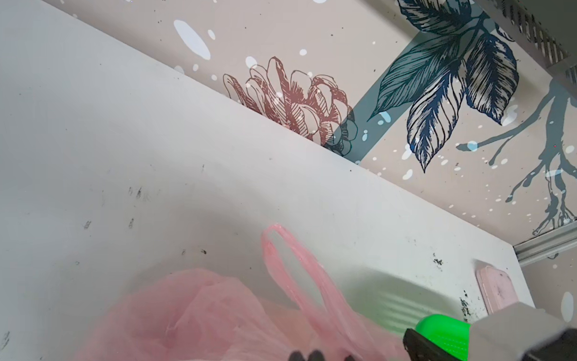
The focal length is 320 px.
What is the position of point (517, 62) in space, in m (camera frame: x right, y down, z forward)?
(0.360, -0.173, 0.484)

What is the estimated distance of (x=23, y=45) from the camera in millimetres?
403

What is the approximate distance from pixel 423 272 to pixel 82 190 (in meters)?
0.54

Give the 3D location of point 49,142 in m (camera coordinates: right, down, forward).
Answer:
(-0.258, -0.039, 0.362)

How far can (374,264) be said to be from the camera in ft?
1.71

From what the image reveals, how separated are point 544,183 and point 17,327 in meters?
0.88

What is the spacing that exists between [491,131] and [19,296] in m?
0.71

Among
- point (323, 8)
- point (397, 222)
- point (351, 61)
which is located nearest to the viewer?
point (323, 8)

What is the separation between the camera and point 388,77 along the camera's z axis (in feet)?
1.71

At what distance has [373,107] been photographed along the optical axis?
1.849 feet

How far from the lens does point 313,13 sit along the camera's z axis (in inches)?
17.95

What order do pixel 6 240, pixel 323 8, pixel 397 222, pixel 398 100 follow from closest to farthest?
pixel 6 240 < pixel 323 8 < pixel 398 100 < pixel 397 222

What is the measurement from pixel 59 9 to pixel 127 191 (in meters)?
0.27

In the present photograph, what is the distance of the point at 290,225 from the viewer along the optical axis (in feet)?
1.55

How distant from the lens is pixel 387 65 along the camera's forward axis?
50.5 cm

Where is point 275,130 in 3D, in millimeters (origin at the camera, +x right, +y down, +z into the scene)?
(-20, -82, 563)

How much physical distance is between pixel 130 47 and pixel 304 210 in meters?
0.34

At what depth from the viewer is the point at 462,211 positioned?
2.469 feet

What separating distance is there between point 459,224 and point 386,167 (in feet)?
0.80

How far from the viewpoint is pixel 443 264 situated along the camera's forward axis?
2.038ft

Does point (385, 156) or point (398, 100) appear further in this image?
point (385, 156)

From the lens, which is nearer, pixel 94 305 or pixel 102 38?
pixel 94 305

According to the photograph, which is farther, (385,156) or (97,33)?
(385,156)
